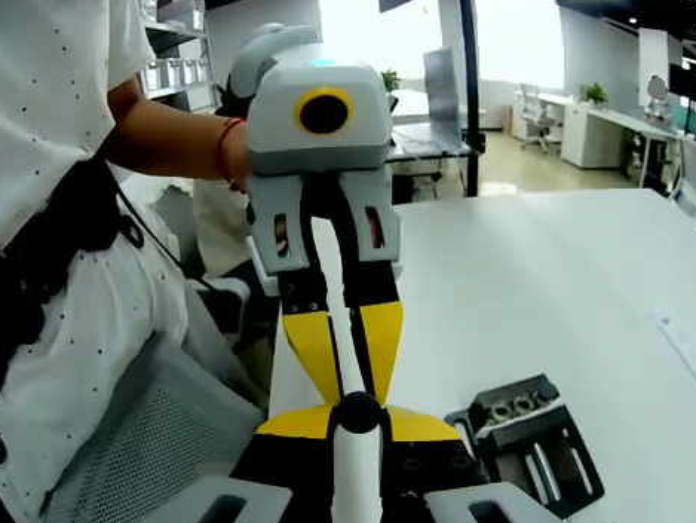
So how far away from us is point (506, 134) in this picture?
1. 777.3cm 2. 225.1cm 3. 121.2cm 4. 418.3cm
4.
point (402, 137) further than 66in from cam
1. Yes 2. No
2.
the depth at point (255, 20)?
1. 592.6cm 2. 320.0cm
2.
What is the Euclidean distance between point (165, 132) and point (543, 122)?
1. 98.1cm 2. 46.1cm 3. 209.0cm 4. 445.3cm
4.
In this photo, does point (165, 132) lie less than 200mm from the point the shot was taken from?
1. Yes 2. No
2.
